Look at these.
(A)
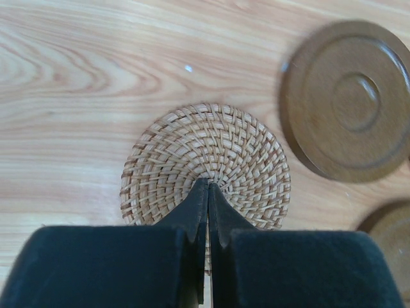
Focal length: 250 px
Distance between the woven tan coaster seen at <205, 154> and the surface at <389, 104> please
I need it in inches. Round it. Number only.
5
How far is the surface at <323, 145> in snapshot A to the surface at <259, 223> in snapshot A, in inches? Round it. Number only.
3
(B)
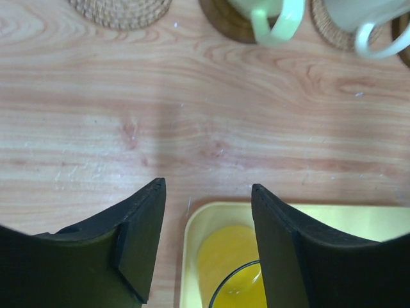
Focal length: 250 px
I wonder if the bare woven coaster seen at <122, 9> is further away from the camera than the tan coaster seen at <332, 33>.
no
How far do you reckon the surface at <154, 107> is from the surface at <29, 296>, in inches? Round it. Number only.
9
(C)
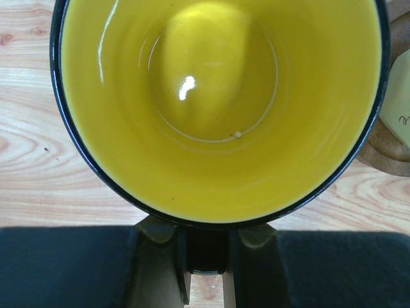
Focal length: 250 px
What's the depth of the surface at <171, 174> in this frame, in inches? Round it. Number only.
4
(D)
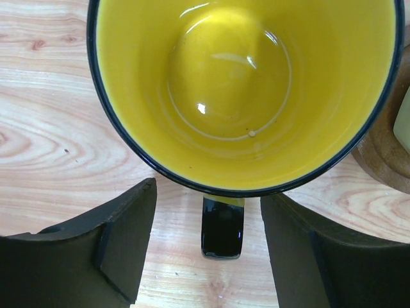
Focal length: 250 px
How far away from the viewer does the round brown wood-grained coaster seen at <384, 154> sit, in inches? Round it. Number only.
6
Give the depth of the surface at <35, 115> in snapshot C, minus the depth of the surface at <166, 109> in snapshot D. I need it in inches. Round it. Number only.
1
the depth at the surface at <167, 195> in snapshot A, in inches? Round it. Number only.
6
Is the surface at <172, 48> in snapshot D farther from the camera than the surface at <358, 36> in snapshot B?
no
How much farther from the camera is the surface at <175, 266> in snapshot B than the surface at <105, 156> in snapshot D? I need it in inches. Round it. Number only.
4
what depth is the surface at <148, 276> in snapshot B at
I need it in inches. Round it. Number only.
4
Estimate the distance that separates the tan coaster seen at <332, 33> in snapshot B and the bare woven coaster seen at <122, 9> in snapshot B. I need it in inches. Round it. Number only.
9
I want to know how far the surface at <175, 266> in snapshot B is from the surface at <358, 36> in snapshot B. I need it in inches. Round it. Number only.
12
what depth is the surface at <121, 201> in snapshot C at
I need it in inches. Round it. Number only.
7
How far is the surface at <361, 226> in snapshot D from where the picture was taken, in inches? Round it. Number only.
7
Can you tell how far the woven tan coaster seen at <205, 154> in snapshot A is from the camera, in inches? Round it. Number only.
6
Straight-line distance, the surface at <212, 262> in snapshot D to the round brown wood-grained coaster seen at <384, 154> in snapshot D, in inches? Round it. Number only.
5
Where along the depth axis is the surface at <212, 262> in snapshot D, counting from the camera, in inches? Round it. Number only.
7
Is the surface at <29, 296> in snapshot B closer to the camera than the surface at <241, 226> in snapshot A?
yes
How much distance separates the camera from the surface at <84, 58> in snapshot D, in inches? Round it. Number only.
6
